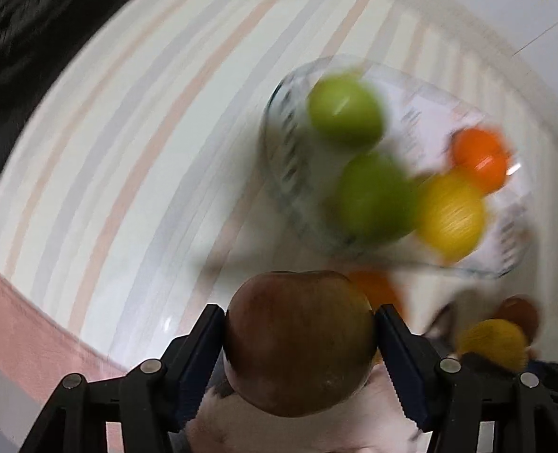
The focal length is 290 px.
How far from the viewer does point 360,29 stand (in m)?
0.250

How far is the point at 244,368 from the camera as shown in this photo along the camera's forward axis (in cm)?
8.9

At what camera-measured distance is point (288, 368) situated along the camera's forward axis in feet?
0.274

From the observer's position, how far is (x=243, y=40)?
22.4cm

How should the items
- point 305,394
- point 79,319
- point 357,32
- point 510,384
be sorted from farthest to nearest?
point 357,32 > point 79,319 > point 305,394 > point 510,384

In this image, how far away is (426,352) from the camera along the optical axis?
0.075m

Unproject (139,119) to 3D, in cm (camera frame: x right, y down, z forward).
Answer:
(-11.1, -8.4, 19.9)

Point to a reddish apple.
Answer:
(299,344)

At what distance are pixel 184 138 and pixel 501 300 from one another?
0.333 m

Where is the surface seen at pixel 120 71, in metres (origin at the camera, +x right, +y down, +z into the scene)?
(-0.142, -0.137, 0.202)

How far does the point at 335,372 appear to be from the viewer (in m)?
0.085

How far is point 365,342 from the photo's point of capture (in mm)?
92

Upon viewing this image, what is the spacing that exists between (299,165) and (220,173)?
0.057 metres

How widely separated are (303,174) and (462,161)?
0.420 ft

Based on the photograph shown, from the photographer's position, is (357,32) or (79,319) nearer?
(79,319)

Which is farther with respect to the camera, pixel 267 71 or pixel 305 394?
pixel 267 71

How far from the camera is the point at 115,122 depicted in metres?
0.195

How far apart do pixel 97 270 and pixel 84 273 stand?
0.039 ft
